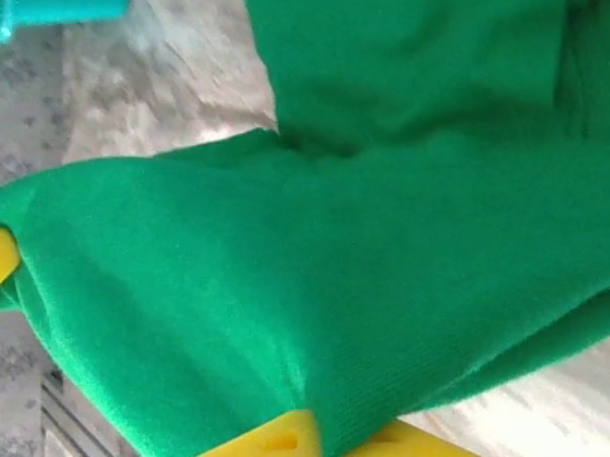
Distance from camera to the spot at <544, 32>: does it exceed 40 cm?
No.

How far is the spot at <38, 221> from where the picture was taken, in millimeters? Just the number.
211

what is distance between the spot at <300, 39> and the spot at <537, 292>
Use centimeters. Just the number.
23.3

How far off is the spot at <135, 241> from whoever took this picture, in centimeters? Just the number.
17.4

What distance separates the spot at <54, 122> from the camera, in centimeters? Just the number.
69.2

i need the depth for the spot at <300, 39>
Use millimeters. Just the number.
314

